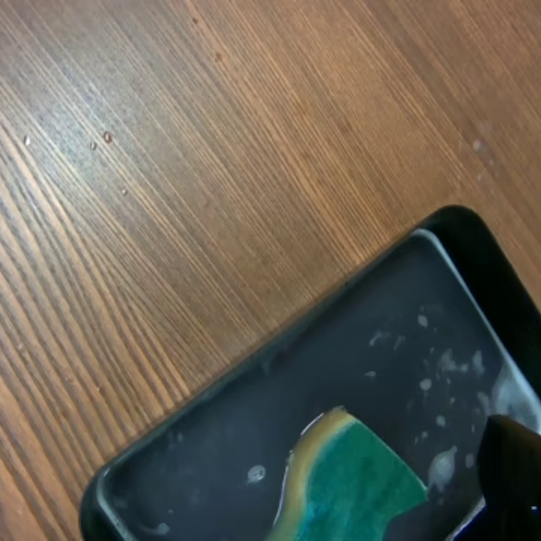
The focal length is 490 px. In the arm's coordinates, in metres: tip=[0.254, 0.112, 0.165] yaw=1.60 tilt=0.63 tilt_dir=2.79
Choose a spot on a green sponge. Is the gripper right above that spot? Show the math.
Green sponge: at (350, 486)
Spot straight below the gripper: (150, 371)
Gap right in the image ≈ 0.105 m
Gap up in the image ≈ -0.059 m
Image right, in the arm's axes = (cos(yaw), sin(yaw)) = (cos(1.60), sin(1.60)) = (-0.029, 1.000)
Image up, in the arm's axes = (-sin(yaw), cos(yaw)) = (-1.000, -0.029)
Move = gap right * image right + gap up * image up = 0.105 * (-0.029, 1.000) + (-0.059) * (-1.000, -0.029) = (0.056, 0.107) m
Target = tip + move = (0.254, 0.112) + (0.056, 0.107) = (0.310, 0.219) m
Distance to move = sqrt(0.056^2 + 0.107^2) = 0.121 m
Lined up (within 0.02 m)? 0.121 >= 0.02, so no
